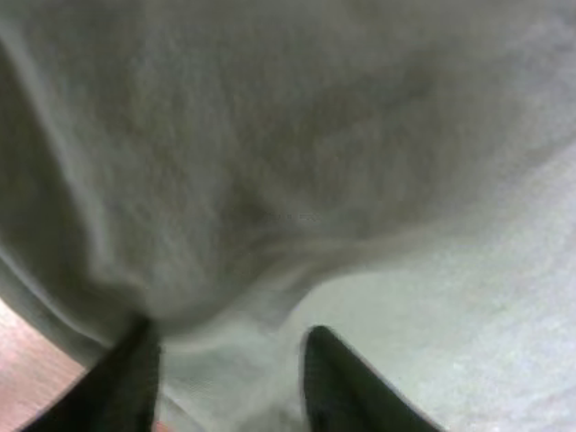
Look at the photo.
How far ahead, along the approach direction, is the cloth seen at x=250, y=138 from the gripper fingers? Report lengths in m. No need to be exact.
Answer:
0.13 m
